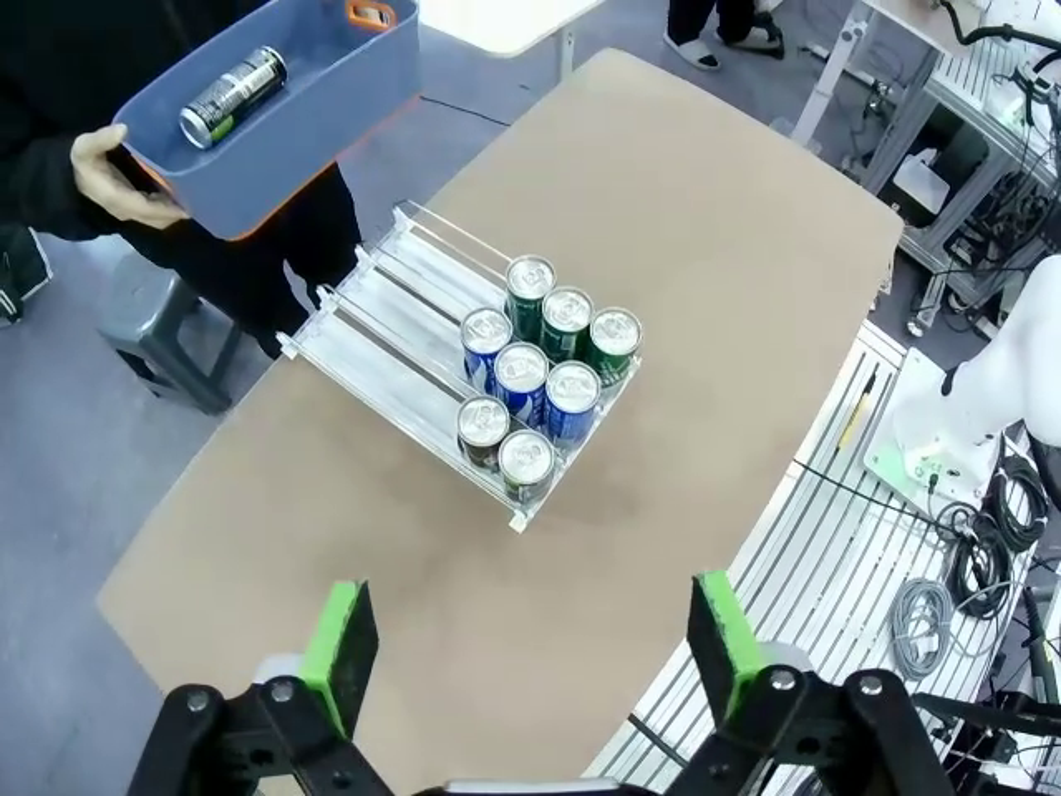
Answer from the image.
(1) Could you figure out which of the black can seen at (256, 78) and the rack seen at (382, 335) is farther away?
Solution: the rack
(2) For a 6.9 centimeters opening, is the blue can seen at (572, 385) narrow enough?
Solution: yes
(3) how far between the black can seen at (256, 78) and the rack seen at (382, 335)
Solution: 34.8 centimeters
